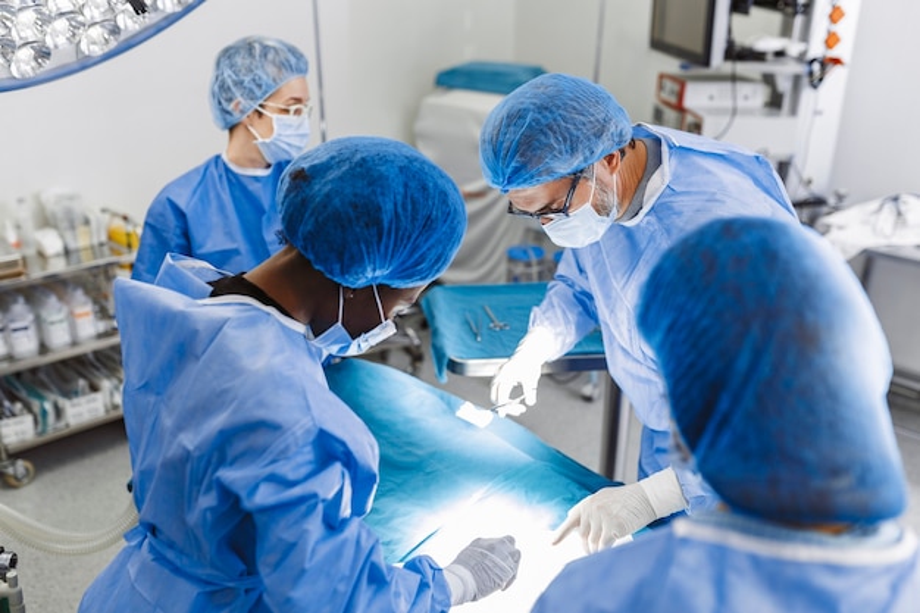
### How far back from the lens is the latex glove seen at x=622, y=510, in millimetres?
About 1905 millimetres

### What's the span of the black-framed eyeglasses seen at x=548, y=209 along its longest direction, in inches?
About 6.0 inches

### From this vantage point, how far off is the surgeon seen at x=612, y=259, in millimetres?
About 2096 millimetres

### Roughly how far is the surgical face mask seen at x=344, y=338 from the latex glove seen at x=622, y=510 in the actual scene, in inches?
About 20.4 inches

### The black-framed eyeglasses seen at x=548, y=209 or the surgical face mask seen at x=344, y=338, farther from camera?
The black-framed eyeglasses

